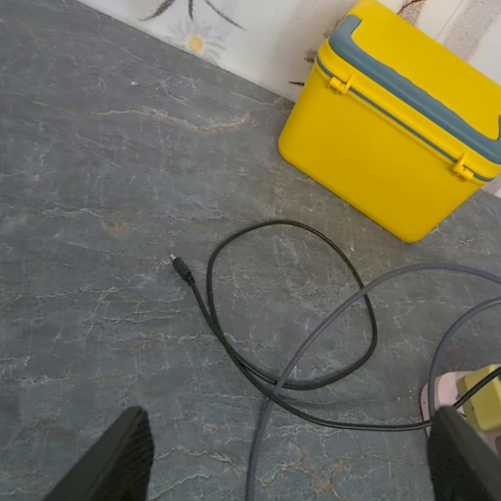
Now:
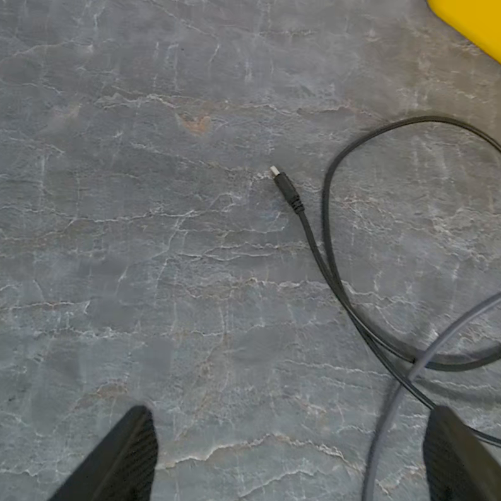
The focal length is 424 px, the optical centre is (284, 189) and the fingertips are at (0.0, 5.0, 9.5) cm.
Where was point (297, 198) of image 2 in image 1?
[190, 277]
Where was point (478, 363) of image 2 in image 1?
[323, 384]
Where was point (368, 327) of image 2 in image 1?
[246, 364]
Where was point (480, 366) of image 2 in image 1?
[325, 386]
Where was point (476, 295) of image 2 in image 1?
[321, 339]
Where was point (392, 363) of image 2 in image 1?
[265, 387]
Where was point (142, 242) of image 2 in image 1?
[74, 311]
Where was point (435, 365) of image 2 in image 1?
[293, 386]
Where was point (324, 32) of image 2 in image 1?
[209, 169]
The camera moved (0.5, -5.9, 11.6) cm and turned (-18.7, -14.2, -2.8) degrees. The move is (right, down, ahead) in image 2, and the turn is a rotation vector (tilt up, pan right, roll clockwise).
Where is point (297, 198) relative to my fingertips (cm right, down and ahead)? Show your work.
Same point in image 1: (190, 277)
Lens distortion: small, but non-square pixels can throw off triangulation
Depth ≈ 25.2 cm
Right of the camera = (x − centre x) × depth ÷ focal length = (297 − 284) × 25.2 ÷ 424 = 0.8 cm
Down from the camera = (y − centre y) × depth ÷ focal length = (198 − 189) × 25.2 ÷ 424 = 0.5 cm
From the fingertips = (right, down, depth) − fingertips = (0.8, 0.5, 25.2) − (0.0, 5.0, 9.5) = (0.8, -4.5, 15.7) cm
If I closed now, would that point be between the fingertips? no
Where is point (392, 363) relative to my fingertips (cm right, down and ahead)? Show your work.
Same point in image 1: (265, 387)
Lens distortion: small
Without the rotation = (265, 387) rotated by (18.7, 14.2, 2.8) degrees = (363, 239)
Disparity in y = 239 − 363 = -124 px
Pixels from centre = 239 − 189 = 50 px
Depth = (focal length × move down − pixels from centre × move ahead) ÷ disparity = (424 × (-5.9) − 50 × 11.6) ÷ (-124) = (-2501.6 − 580) ÷ (-124) = -3081.6 ÷ (-124) = 24.9 cm
Right of the camera ≈ 6.3 cm
Down from the camera ≈ 9.5 cm
From the fingertips = (right, down, depth) − fingertips = (6.3, 9.5, 24.9) − (0.0, 5.0, 9.5) = (6.3, 4.5, 15.4) cm
If I closed now, would that point be between the fingertips? no
